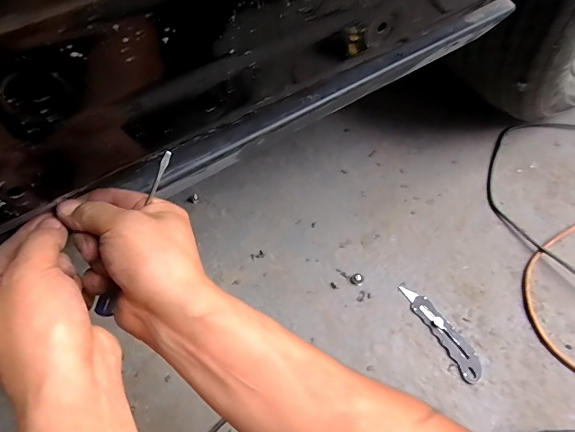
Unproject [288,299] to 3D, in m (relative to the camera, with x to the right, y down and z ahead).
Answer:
(0.001, 0.129, 0.594)

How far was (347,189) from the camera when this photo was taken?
0.712 meters

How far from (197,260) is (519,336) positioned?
542 millimetres

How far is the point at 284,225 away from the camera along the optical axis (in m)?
0.656

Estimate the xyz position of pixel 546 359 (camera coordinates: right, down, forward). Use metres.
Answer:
(0.377, 0.208, 0.557)

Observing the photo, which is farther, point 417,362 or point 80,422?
point 417,362

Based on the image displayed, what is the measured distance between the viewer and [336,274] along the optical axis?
2.013ft

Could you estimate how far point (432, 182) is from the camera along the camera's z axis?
70.9 cm

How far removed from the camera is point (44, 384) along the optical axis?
18.3 centimetres

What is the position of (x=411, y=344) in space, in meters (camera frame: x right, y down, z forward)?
(0.183, 0.190, 0.565)

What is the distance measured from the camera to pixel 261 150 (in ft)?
2.382

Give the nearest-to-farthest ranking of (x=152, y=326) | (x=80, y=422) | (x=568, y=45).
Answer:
(x=80, y=422) < (x=152, y=326) < (x=568, y=45)

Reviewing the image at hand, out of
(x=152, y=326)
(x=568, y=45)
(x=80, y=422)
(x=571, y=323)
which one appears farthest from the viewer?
(x=571, y=323)

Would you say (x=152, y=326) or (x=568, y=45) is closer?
(x=152, y=326)

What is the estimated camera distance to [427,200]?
692 mm

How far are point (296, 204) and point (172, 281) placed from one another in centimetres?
47.2

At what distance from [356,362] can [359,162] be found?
0.372 m

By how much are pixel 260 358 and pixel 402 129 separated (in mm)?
678

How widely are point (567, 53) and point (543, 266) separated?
12.91 inches

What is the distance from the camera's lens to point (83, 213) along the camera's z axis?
245mm

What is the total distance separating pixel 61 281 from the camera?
215 millimetres

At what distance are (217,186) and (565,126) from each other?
0.730 m

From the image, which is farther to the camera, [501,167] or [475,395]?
[501,167]
